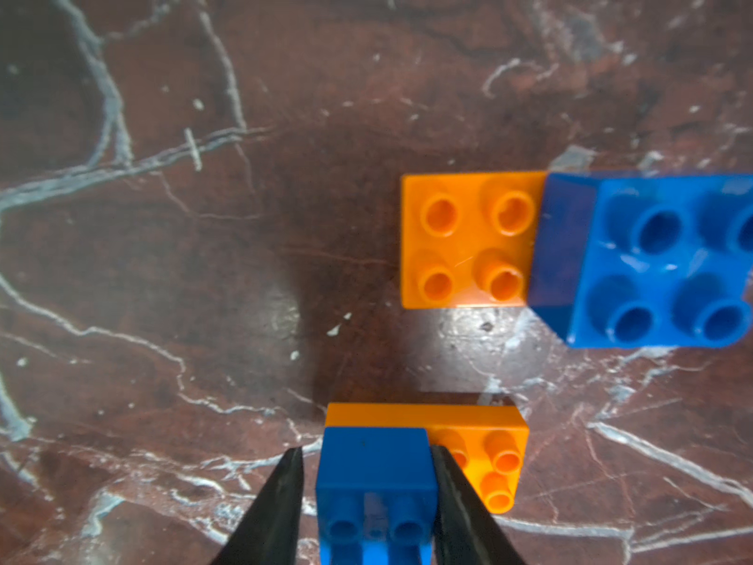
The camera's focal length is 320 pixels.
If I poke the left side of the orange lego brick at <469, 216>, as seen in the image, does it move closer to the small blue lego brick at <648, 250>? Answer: Yes.
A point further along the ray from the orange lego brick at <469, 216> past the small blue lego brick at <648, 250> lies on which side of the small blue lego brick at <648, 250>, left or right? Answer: Right.
